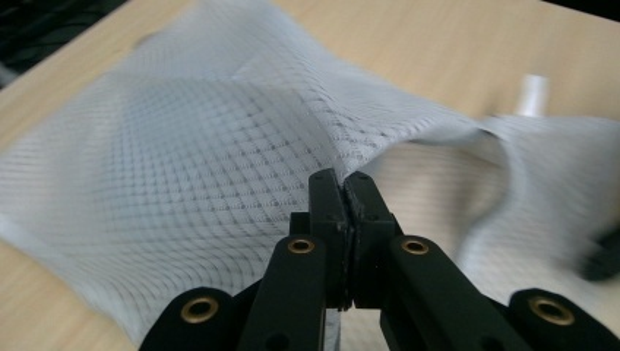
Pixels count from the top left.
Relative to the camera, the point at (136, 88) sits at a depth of 0.26 meters.
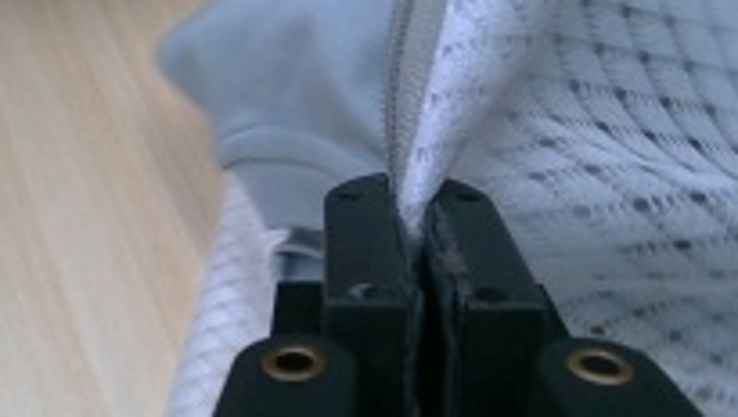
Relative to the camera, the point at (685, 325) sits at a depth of 0.15 meters.
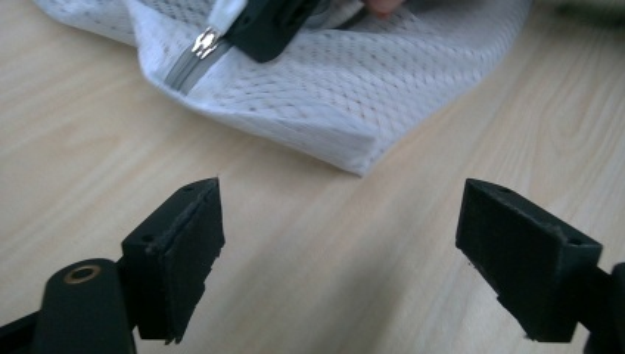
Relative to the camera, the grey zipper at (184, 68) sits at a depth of 0.13 meters.
